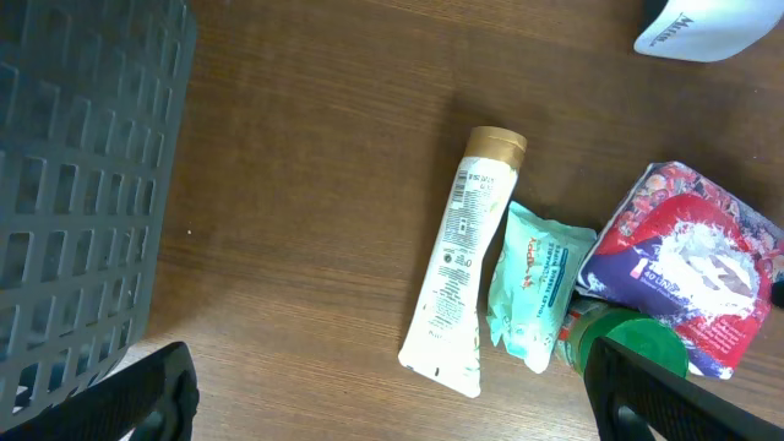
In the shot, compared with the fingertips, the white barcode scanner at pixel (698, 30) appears higher.
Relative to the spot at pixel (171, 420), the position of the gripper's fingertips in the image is higher.
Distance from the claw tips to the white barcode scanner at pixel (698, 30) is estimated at 38.6 cm.
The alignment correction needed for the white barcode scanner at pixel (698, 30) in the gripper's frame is 24.9 cm to the right and 7.1 cm up.
